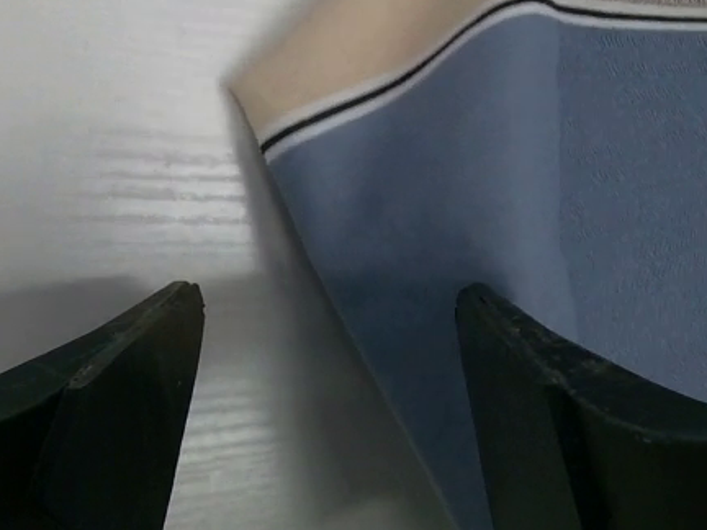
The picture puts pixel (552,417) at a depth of 83mm.
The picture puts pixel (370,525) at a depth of 197mm.
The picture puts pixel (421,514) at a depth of 207mm.
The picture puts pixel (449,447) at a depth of 165mm.
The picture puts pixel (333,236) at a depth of 158mm.
